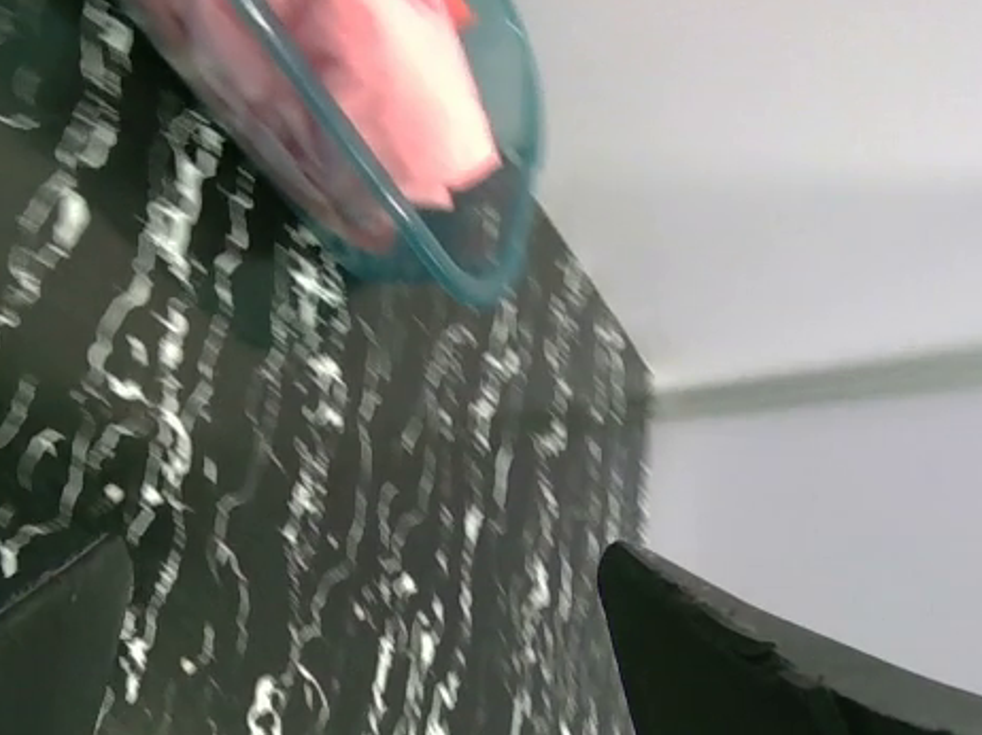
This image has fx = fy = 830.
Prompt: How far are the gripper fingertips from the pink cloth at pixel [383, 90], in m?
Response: The pink cloth at pixel [383, 90] lies roughly 0.306 m from the fingertips.

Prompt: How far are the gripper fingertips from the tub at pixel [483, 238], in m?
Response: The tub at pixel [483, 238] lies roughly 0.423 m from the fingertips.

